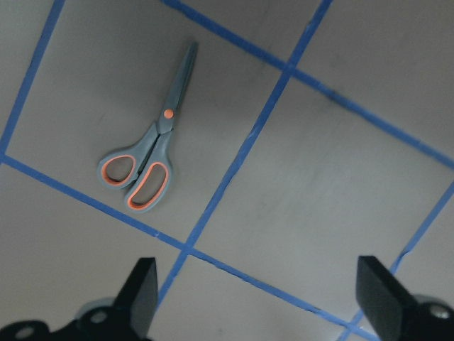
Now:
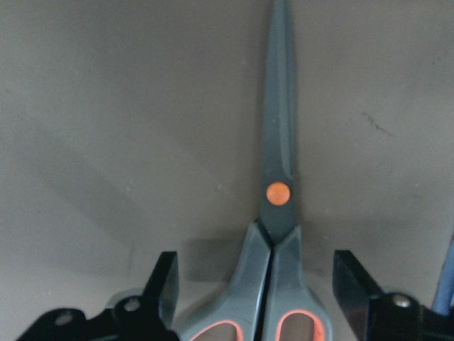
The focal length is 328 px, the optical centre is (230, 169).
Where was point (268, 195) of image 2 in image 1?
[164, 113]
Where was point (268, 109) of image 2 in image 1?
[174, 77]
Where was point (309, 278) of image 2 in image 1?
[171, 155]
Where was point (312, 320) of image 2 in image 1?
[166, 172]
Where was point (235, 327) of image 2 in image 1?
[133, 160]
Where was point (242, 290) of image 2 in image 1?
[141, 147]
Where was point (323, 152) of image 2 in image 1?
[192, 103]
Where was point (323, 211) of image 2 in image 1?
[185, 127]
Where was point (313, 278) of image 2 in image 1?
[173, 155]
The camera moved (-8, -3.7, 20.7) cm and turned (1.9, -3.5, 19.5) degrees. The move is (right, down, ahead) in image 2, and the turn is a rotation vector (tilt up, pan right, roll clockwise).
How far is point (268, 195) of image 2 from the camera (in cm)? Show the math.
In image 1: (164, 113)
Lens distortion: small
Corrected for the turn = (164, 113) rotated by (-1.9, 3.5, -19.5) degrees = (172, 146)
Disparity in x = 172 − 268 = -96 px
Pixels from centre = 172 − 230 = -58 px
Depth = (focal length × move right − pixels from centre × move ahead) / disparity = (328 × (-8) − (-58) × 20.7) / (-96) = (-2624 − (-1200.6)) / (-96) = -1423.4 / (-96) = 14.8 cm
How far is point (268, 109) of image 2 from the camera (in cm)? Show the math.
In image 1: (174, 77)
Lens distortion: small
Corrected for the turn = (174, 77) rotated by (-1.9, 3.5, -19.5) degrees = (169, 109)
Disparity in x = 169 − 268 = -99 px
Pixels from centre = 169 − 230 = -61 px
Depth = (focal length × move right − pixels from centre × move ahead) / disparity = (328 × (-8) − (-61) × 20.7) / (-99) = (-2624 − (-1262.7)) / (-99) = -1361.3 / (-99) = 13.8 cm
